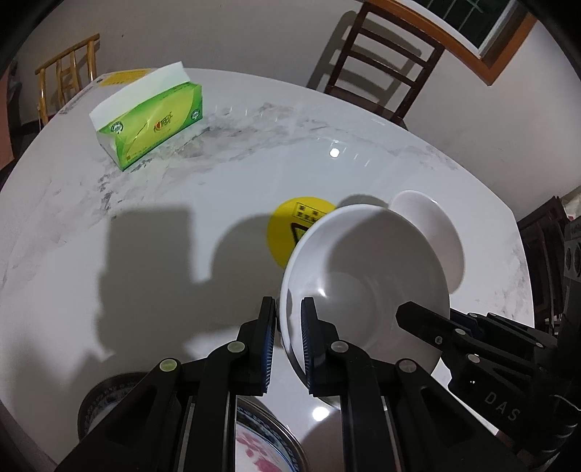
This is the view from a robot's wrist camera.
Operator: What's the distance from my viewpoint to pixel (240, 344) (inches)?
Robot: Around 3.2 inches
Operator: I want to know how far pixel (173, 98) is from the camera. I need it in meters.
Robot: Around 0.193 meters
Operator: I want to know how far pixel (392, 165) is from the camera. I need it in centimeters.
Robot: Around 31.4 centimeters
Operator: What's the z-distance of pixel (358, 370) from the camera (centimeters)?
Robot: Around 6.4 centimeters
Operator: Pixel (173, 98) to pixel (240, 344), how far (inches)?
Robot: Around 10.5 inches
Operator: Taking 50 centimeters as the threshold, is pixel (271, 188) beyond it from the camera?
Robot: Nope
